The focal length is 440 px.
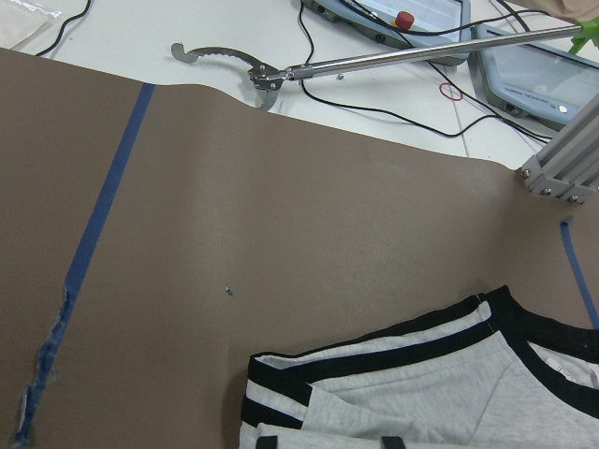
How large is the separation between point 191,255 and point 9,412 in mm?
129

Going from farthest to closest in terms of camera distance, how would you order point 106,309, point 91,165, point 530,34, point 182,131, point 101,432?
point 530,34 > point 182,131 > point 91,165 > point 106,309 > point 101,432

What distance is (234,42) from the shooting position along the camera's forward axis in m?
0.626

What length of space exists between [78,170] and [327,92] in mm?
396

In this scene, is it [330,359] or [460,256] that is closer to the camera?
[330,359]

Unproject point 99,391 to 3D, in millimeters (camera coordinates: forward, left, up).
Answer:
(233, 108, -88)

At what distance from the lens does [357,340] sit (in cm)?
29.3

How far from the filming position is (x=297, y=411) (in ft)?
0.790

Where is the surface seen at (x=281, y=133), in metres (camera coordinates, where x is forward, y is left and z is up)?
(0.386, 0.017, 0.083)

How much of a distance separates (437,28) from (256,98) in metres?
0.385

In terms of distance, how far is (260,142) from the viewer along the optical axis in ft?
1.222

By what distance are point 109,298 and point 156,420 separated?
0.253ft

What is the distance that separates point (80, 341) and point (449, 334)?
0.242 m

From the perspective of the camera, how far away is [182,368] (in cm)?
25.2

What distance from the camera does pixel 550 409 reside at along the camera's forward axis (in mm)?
302

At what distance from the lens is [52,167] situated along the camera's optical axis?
0.995ft

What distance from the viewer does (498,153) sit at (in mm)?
645

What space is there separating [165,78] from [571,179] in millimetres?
467

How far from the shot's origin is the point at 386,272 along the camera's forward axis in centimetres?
33.2

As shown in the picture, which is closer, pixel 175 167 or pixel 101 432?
pixel 101 432

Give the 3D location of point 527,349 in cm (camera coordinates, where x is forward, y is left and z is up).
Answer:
(32.5, -17.0, -9.2)

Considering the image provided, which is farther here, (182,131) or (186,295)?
(182,131)

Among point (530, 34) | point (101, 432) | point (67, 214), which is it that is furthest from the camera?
point (530, 34)
